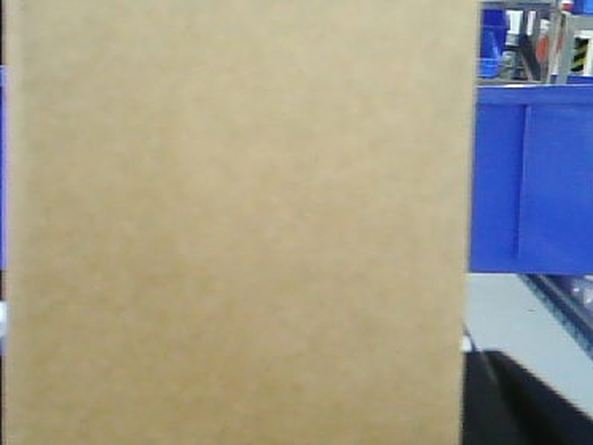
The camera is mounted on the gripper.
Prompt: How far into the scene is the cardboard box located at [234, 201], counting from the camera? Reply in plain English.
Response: The estimated depth of the cardboard box located at [234, 201] from the camera is 78 mm.

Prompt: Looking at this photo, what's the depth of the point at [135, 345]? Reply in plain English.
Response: From where the picture was taken, the point at [135, 345] is about 80 mm away.

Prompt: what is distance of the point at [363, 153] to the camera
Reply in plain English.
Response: The camera sees the point at [363, 153] at a depth of 79 mm.

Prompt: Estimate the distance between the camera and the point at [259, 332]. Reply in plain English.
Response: The point at [259, 332] has a depth from the camera of 81 mm.

